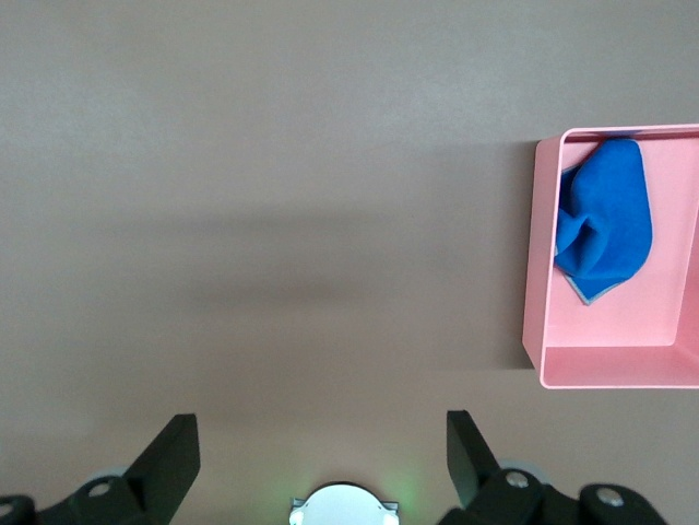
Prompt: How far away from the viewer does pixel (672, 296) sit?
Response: 23.9 inches

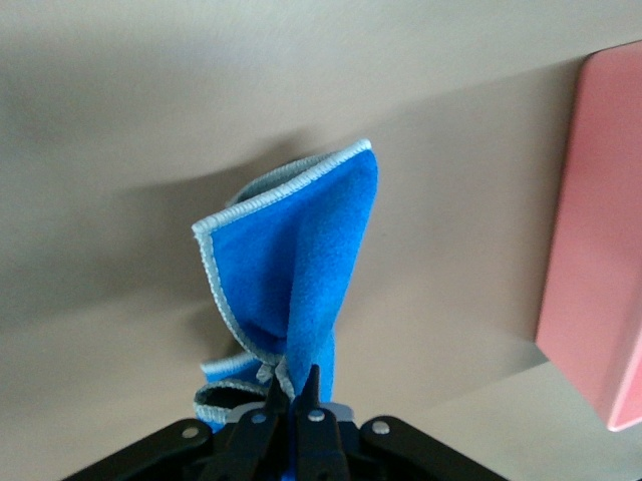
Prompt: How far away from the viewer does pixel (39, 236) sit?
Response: 9.2 inches

